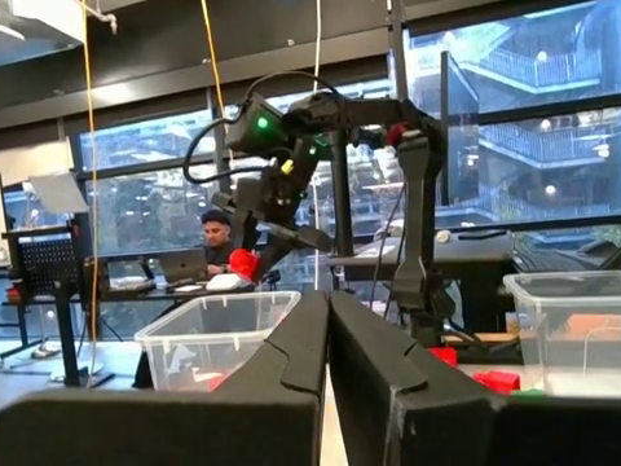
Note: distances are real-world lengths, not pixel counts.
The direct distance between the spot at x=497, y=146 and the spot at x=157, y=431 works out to 3.5 m.
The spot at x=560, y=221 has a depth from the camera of 3.1 m.
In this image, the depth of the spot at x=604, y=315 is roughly 0.5 m.
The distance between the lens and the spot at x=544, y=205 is 3.1 m.
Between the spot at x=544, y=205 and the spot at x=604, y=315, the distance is 2.9 m.
